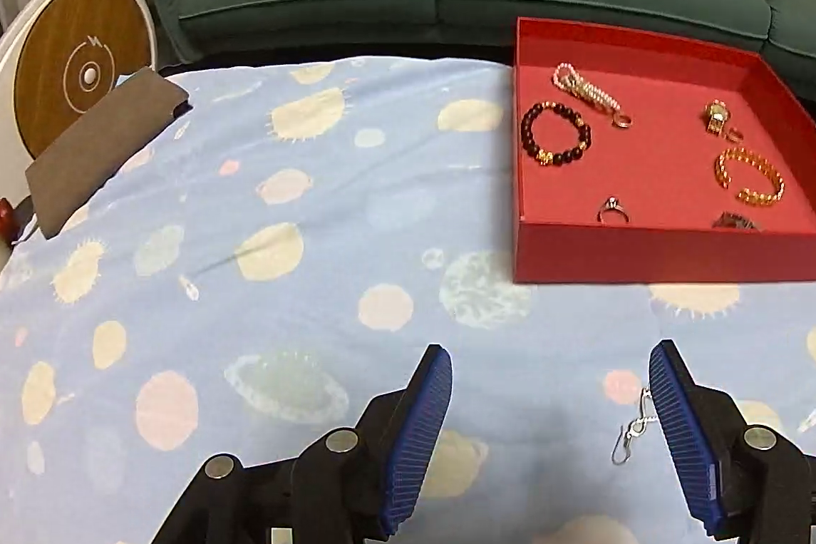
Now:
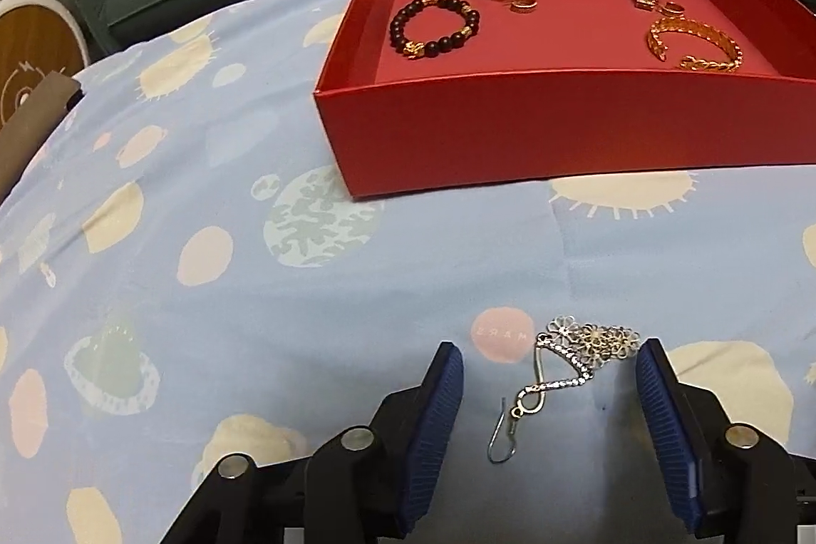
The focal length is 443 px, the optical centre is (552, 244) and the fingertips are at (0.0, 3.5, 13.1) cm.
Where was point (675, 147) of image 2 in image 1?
[730, 270]
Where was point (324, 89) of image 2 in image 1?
[521, 218]
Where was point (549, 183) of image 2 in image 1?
[648, 287]
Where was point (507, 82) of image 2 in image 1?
[634, 230]
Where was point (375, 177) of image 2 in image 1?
[536, 272]
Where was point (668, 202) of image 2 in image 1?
[724, 308]
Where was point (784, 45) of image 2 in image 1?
out of view
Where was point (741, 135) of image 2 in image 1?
[776, 267]
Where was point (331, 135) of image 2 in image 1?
[518, 245]
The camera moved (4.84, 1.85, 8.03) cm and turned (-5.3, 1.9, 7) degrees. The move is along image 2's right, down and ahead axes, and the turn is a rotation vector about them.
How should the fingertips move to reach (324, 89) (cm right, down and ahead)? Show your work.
In image 1: (521, 218)
Lens distortion: too large to triangulate
Depth ≈ 12.1 cm
Right of the camera ≈ -7.2 cm
Down from the camera ≈ -4.9 cm
Offset = (right, down, depth) - fingertips = (-7.2, -4.9, 12.1) - (0.0, 3.5, 13.1) = (-7.2, -8.4, -1.0) cm
If I closed now, would that point be between the fingertips? no
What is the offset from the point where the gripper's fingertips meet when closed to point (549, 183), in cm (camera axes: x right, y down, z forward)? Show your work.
In image 1: (648, 287)
Lens distortion: small
With the camera's turn undone = (648, 287) rotated by (5.3, -1.9, -7) degrees = (634, 235)
Disparity in x = 634 - 549 = 85 px
Pixels from centre = 634 - 552 = 82 px
Depth = (focal length * move right - pixels from centre * move ahead) / disparity = (443 * 4.84 - 82 * 8.03) / 85 = (2144.12 - 658.46) / 85 = 1485.66 / 85 = 17.5 cm
Right of the camera = (x - centre x) * depth / focal length = (549 - 552) * 17.5 / 443 = -0.1 cm
Down from the camera = (y - centre y) * depth / focal length = (183 - 244) * 17.5 / 443 = -2.4 cm
Offset = (right, down, depth) - fingertips = (-0.1, -2.4, 17.5) - (0.0, 3.5, 13.1) = (-0.1, -5.9, 4.4) cm
If I closed now, would that point be between the fingertips? no
